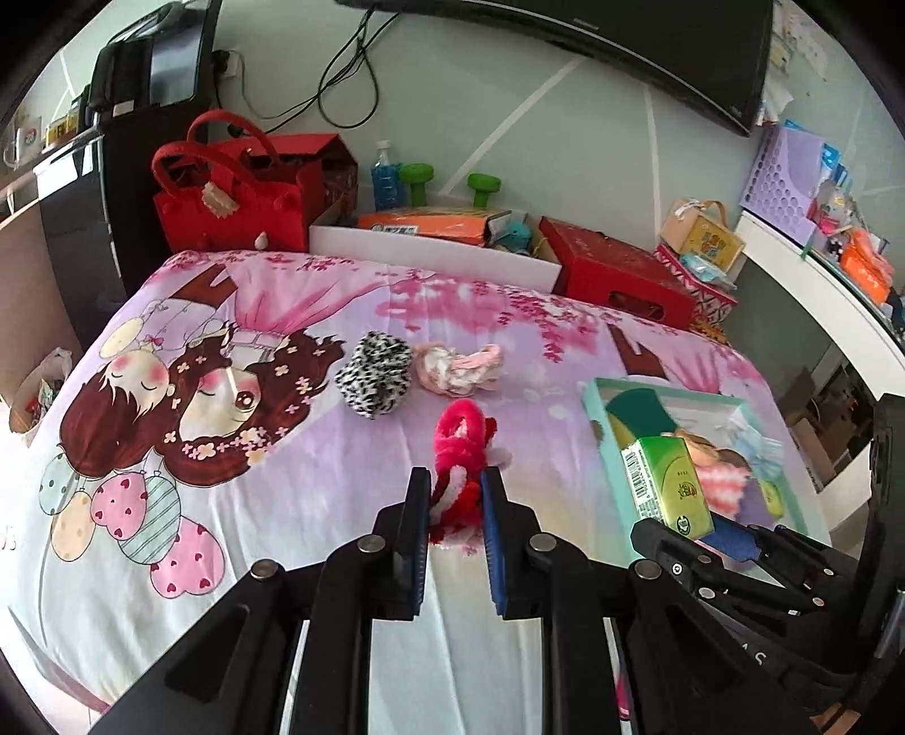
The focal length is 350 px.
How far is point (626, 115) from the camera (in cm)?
53.9
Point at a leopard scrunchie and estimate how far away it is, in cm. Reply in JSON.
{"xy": [374, 373], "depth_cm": 25.7}
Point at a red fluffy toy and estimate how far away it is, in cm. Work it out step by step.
Location: (461, 447)
Edge pixels: (466, 546), (474, 402)
Apparent span = sqrt((474 - 466)^2 + (546 - 402)^2) = 144 px
True span ≈ 5.6 cm
Distance from the camera = focal length * true span / apparent span = 350 * 5.6 / 144 = 13.6 cm
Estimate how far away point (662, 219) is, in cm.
72.0
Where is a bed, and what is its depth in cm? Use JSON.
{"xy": [317, 509], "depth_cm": 21.8}
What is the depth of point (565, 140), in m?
0.609
